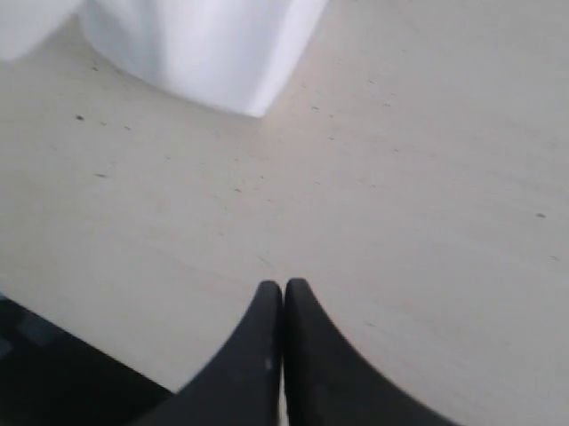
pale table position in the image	(400, 177)
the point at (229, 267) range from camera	327 mm
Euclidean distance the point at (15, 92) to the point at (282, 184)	252 mm
